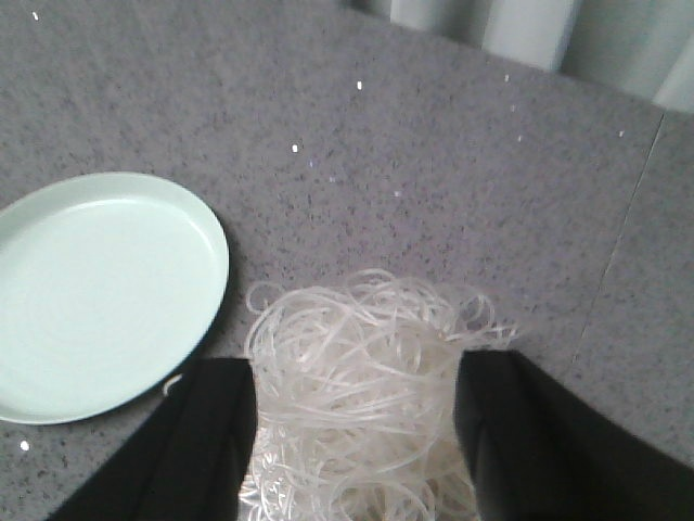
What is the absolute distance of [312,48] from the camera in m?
0.505

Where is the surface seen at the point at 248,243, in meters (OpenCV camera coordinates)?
(-0.068, -0.003, 0.381)

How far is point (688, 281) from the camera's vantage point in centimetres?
36.4

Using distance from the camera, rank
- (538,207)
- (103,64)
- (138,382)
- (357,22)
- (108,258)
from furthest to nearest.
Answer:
(357,22) → (103,64) → (538,207) → (108,258) → (138,382)

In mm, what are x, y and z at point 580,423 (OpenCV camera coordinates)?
(35, 26, 80)

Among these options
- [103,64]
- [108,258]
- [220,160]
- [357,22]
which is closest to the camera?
[108,258]

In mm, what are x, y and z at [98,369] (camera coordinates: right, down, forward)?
(-151, 75, 330)

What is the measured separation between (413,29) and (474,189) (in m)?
0.202

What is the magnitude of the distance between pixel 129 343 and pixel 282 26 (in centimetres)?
34.1

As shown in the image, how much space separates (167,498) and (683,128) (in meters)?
0.498

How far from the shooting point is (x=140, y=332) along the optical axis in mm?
343

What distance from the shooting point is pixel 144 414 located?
0.318 meters

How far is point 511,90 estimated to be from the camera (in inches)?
18.55

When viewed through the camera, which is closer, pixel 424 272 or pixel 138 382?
pixel 138 382

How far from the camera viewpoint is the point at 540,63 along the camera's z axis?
0.484 meters

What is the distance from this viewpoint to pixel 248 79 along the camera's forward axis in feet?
1.577

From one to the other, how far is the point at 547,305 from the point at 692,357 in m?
0.090

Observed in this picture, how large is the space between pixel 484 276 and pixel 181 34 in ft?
1.217

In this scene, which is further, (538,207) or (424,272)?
(538,207)

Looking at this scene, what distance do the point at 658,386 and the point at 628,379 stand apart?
0.057 feet

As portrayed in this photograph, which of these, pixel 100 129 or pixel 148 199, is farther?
pixel 100 129

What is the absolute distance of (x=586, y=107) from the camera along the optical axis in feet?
1.502

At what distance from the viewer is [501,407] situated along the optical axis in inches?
3.53
